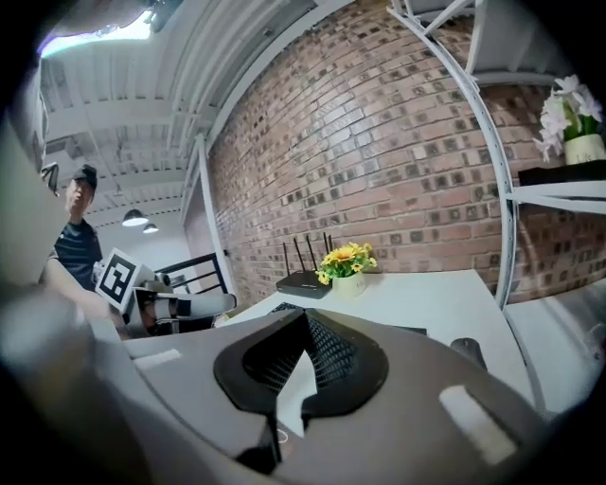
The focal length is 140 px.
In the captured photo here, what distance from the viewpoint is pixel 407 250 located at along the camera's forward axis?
48.5 cm

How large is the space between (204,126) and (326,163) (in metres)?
2.006

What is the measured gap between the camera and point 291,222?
0.863 meters

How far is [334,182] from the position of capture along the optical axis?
0.625 metres

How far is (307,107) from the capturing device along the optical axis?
60.5cm

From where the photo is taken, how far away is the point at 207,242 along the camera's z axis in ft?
7.691

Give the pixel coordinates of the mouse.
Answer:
(466, 349)

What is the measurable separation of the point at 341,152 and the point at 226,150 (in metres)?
1.304

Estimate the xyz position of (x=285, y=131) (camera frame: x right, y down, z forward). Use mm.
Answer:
(-109, -649, 732)

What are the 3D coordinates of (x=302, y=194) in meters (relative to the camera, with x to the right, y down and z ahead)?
(-0.006, -0.245, 0.761)

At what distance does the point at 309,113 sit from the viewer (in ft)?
1.995

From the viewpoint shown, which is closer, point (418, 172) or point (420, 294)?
point (420, 294)

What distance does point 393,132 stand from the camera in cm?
41.2

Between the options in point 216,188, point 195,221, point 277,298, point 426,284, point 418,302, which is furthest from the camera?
point 195,221

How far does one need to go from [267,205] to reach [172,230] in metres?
5.220

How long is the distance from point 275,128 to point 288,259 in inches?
34.44

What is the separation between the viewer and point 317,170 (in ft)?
2.193

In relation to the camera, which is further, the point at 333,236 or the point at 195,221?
the point at 195,221
